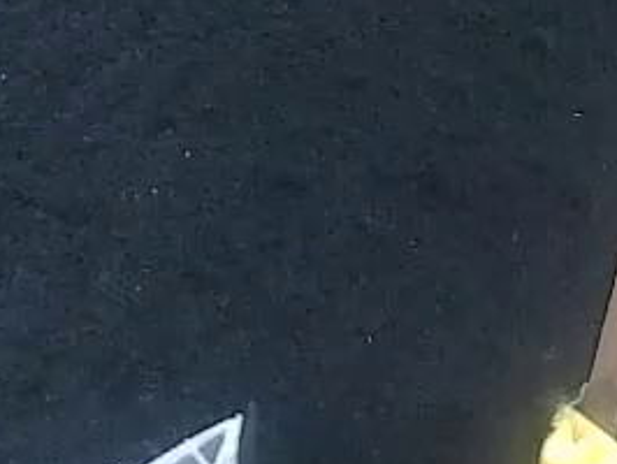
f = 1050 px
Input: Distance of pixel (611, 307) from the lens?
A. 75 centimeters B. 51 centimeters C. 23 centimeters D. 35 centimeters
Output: C
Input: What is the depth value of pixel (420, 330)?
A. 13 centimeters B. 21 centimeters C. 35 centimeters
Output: B
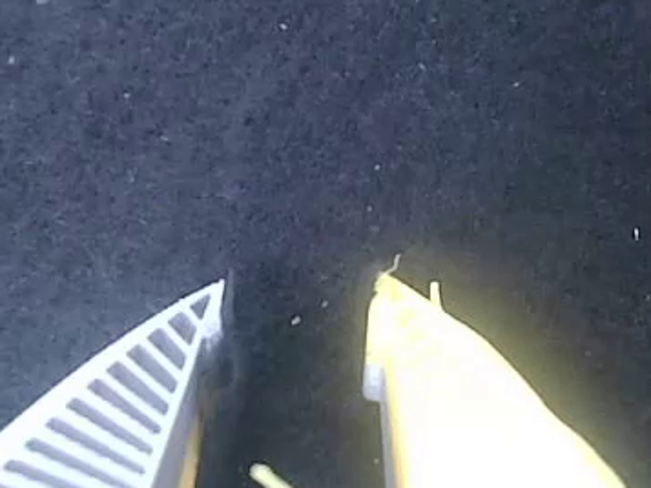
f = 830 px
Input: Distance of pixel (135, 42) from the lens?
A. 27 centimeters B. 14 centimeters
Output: B
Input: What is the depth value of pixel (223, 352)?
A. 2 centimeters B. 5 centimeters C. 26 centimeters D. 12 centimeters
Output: D
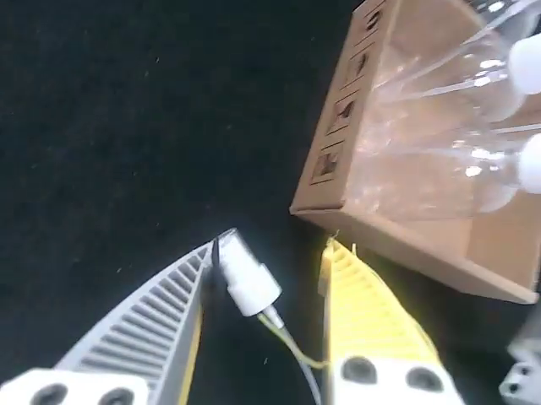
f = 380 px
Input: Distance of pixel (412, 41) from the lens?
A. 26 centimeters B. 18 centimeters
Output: A
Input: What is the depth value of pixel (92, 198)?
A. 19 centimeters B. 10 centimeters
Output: A
